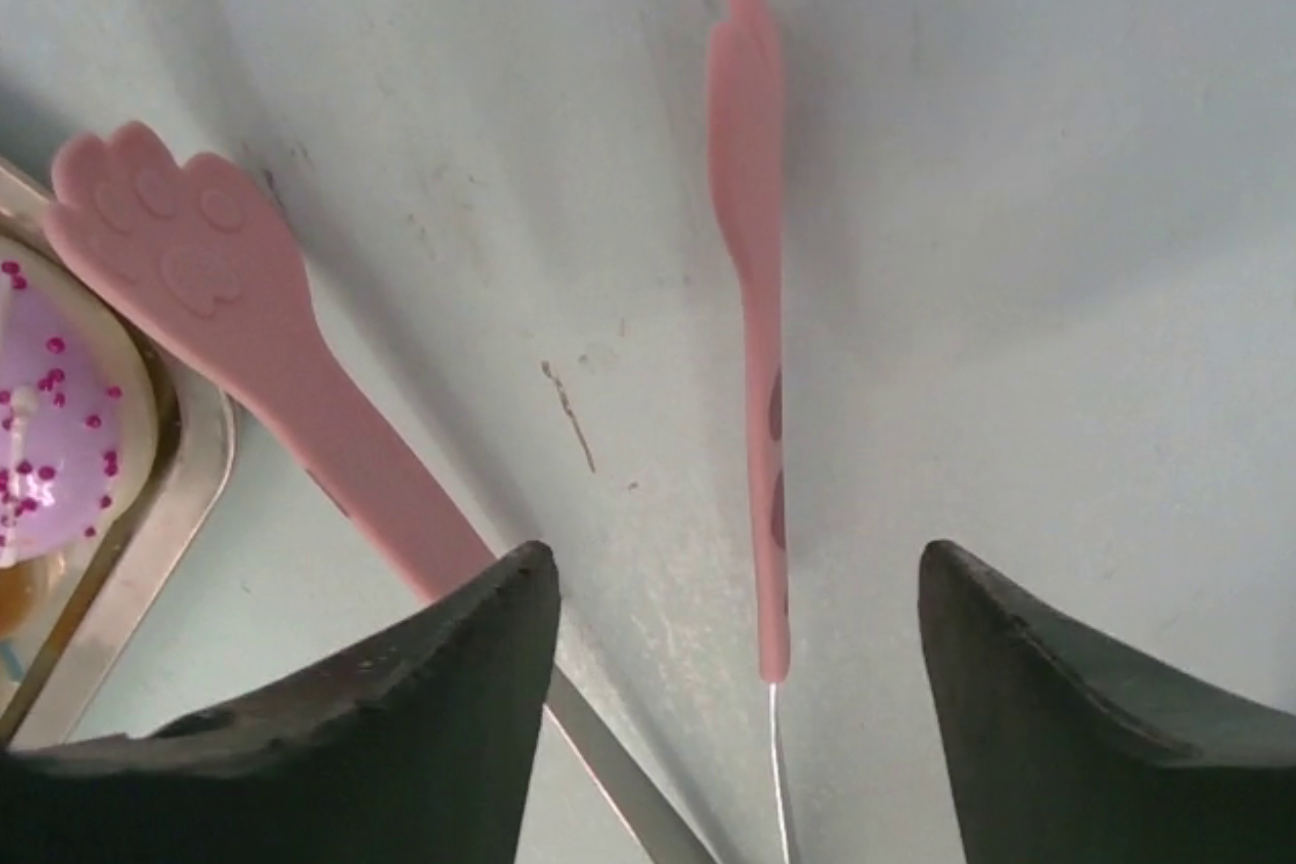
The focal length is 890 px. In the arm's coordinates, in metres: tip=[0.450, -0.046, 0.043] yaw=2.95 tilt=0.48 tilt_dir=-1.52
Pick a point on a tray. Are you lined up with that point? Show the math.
Tray: at (27, 678)
Where the gripper would land: (756, 472)
Offset right in the image ~ -0.187 m
Offset up in the image ~ -0.065 m
Image right, in the arm's axes = (cos(yaw), sin(yaw)) = (cos(2.95), sin(2.95)) = (-0.982, 0.190)
Image up, in the arm's axes = (-sin(yaw), cos(yaw)) = (-0.190, -0.982)
Move = offset right * image right + offset up * image up = -0.187 * (-0.982, 0.190) + (-0.065) * (-0.190, -0.982) = (0.196, 0.028) m
Goal = tip + move = (0.450, -0.046) + (0.196, 0.028) = (0.646, -0.018) m
Distance to move = sqrt(0.196**2 + 0.028**2) = 0.198 m
Lined up (within 0.02 m)? 0.198 >= 0.02, so no
